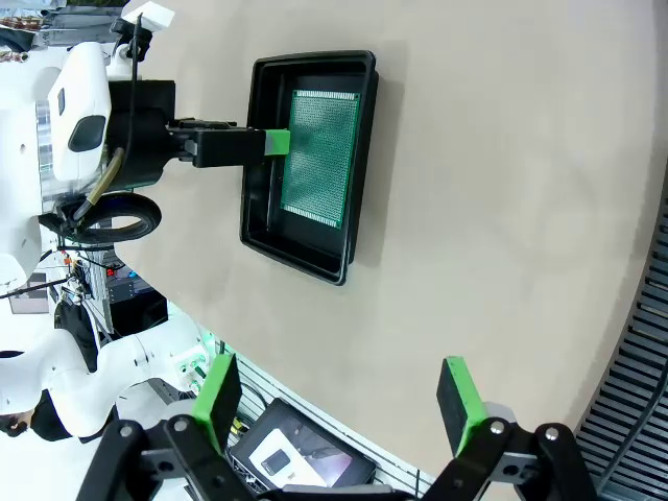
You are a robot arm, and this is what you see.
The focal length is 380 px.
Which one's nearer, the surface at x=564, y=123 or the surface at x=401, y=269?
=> I'd say the surface at x=564, y=123.
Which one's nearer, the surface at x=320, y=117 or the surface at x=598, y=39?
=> I'd say the surface at x=598, y=39.
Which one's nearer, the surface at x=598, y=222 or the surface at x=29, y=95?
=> I'd say the surface at x=598, y=222.
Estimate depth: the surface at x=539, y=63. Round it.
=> About 19 cm.
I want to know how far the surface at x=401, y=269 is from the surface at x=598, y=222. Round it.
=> Just about 16 cm.
